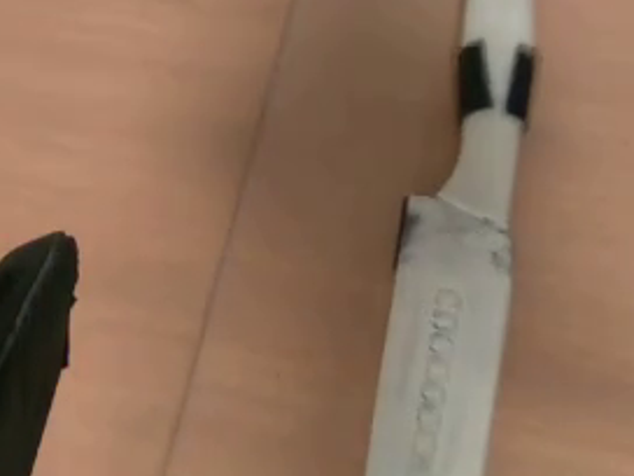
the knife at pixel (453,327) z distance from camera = 0.286 m
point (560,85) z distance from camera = 0.333 m
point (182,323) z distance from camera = 0.300 m
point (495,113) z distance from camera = 0.306 m
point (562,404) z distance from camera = 0.288 m
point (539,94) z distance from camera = 0.332 m
